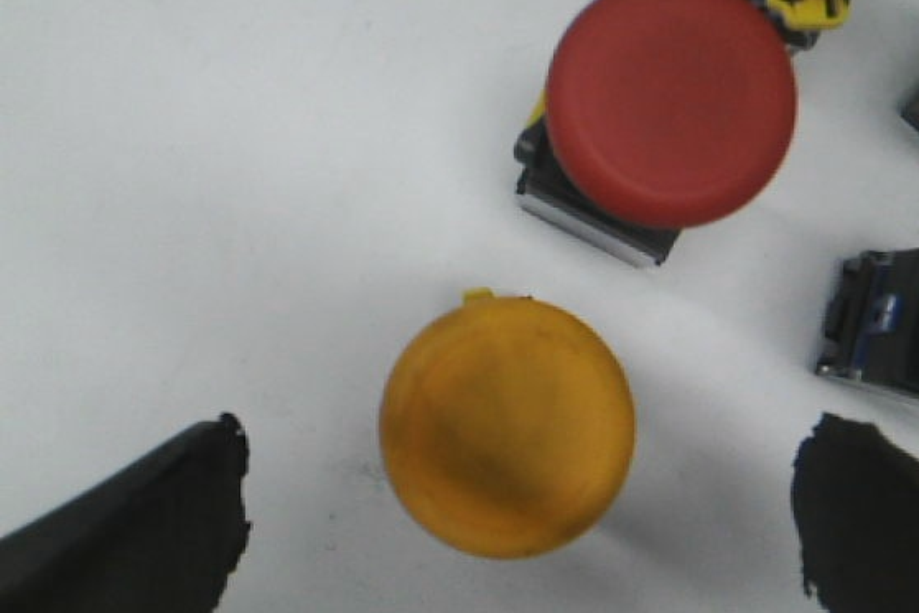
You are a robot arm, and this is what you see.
Question: The red button at (x=671, y=78) doesn't move. Which way, right or left, does the yellow button at (x=506, y=409) need to travel in the image to reach it?
A. right
B. left
Answer: A

Question: Assess: is the yellow button at (x=506, y=409) too wide for a finger spread of 0.018 m?
A. Yes
B. No
Answer: A

Question: In this photo, would you say the yellow button at (x=506, y=409) is down or up from the red button at (x=671, y=78)?
A. up
B. down
Answer: B

